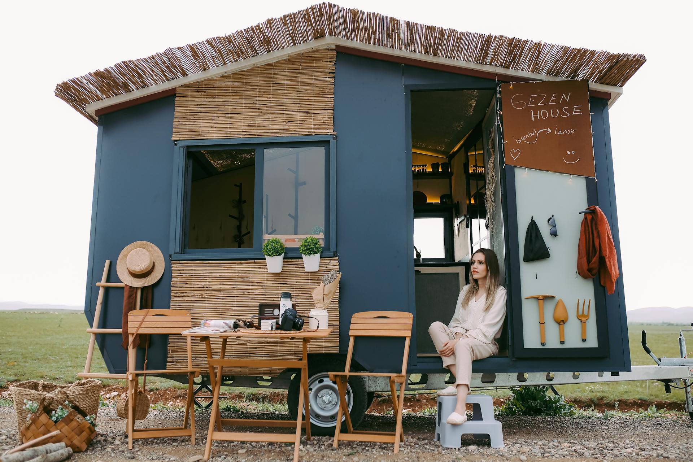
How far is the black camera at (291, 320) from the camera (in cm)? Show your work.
Opposite edges: (280, 321), (304, 321)
Physical span across the line of sight ≈ 16.3 cm
Span in pixels = 304 - 280 = 24 px
Focal length ≈ 510 px
Distance = focal length × physical span / span in pixels = 510 × 16.3 / 24 = 346.4 cm
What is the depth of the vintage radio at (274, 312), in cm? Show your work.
Opposite edges: (258, 308), (296, 308)
Physical span across the line of sight ≈ 27.6 cm
Span in pixels = 296 - 258 = 38 px
Distance = focal length × physical span / span in pixels = 510 × 27.6 / 38 = 370.4 cm
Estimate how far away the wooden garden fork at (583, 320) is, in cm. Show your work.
Opposite edges: (585, 300), (582, 341)
Physical span across the line of sight ≈ 33.1 cm
Span in pixels = √((585 - 582)² + (341 - 300)²) = 41 px
Distance = focal length × physical span / span in pixels = 510 × 33.1 / 41 = 411.7 cm
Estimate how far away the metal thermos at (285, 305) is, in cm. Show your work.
Opposite edges: (281, 293), (280, 321)
Physical span across the line of sight ≈ 20.5 cm
Span in pixels = √((281 - 280)² + (321 - 293)²) = 28 px
Distance = focal length × physical span / span in pixels = 510 × 20.5 / 28 = 373.4 cm
